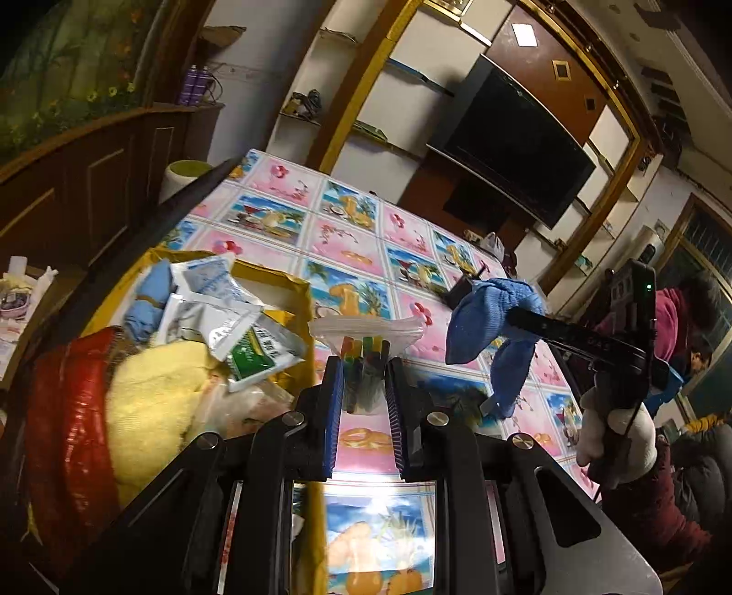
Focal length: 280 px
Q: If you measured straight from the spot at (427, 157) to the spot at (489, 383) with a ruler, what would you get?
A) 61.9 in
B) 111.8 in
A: A)
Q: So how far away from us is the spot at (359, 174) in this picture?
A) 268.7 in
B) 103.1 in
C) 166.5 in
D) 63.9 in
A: D)
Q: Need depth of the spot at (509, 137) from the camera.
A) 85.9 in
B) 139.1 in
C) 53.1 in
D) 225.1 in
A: C)
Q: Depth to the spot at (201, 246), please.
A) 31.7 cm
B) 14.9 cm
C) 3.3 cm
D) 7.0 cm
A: A)
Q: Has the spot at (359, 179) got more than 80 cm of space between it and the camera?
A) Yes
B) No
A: A)
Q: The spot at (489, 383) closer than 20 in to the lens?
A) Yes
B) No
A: A)
